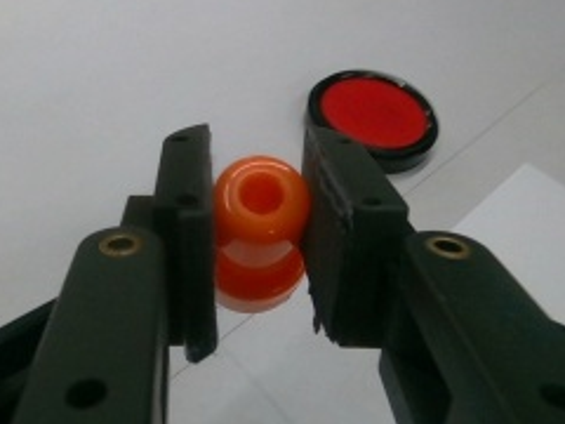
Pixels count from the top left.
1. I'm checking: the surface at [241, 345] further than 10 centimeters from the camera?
yes
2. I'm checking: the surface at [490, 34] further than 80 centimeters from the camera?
no
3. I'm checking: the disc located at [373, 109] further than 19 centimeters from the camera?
yes
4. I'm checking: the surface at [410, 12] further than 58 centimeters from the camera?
no
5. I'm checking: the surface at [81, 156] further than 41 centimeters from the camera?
no
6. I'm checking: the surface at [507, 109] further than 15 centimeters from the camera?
yes
